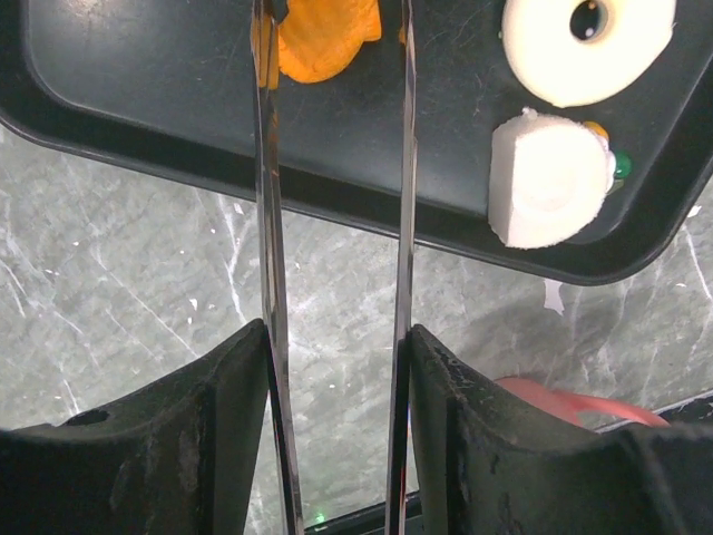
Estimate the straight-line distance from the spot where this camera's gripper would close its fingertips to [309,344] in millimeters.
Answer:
155

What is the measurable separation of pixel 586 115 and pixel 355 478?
28.3 cm

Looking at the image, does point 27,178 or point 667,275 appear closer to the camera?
point 27,178

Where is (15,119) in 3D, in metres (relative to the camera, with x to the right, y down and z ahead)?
(-0.154, -0.067, 0.216)

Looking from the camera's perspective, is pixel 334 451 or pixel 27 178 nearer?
pixel 27 178

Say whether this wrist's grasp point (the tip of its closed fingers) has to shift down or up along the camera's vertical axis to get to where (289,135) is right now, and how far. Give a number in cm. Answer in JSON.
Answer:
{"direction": "up", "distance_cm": 8.5}

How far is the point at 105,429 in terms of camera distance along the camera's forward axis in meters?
0.066

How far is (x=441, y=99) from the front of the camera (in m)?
0.234

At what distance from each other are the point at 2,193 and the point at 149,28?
12.3 cm

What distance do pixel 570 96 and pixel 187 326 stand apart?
241mm

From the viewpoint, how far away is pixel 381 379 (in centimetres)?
31.2

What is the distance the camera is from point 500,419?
0.075 meters

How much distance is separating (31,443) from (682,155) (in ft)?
0.919

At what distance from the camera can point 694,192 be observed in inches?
9.05

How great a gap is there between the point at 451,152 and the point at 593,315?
0.137 meters

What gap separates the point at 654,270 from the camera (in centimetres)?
27.7

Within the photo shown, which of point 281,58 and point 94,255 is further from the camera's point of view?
point 94,255

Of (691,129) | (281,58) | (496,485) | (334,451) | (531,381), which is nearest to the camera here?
(496,485)

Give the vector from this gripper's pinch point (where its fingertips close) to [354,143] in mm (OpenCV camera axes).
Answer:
(5, -81, 94)

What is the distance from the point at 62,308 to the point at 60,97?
125 millimetres

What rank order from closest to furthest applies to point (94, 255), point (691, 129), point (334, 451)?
point (691, 129) < point (94, 255) < point (334, 451)

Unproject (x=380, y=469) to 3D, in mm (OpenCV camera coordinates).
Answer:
(17, 147, 349)

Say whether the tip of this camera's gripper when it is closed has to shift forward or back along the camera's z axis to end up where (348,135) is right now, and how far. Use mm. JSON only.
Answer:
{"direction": "forward", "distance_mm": 92}

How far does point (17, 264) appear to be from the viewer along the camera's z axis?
0.275 metres

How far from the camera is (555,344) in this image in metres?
0.300

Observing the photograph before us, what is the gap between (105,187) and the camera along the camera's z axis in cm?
25.5

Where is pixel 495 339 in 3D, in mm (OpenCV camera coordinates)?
(86, 45, 298)
